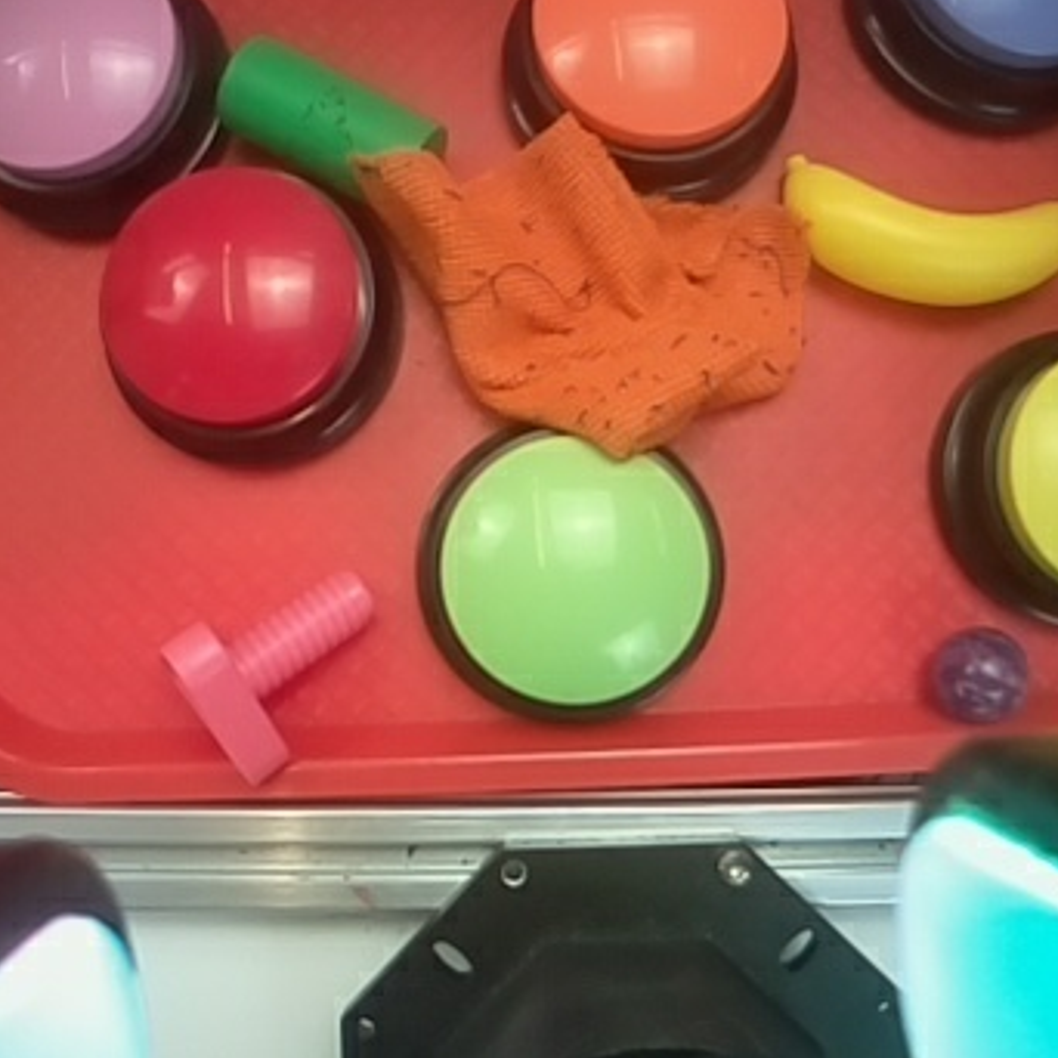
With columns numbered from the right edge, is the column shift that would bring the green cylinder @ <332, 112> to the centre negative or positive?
negative
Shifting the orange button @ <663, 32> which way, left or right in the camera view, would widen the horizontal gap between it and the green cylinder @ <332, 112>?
right
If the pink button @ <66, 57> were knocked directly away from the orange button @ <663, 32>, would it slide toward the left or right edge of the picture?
left
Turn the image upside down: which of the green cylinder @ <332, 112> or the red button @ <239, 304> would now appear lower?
the green cylinder
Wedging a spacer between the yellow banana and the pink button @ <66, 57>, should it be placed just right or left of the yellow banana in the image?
left
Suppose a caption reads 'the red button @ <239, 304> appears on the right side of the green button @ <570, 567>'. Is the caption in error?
yes
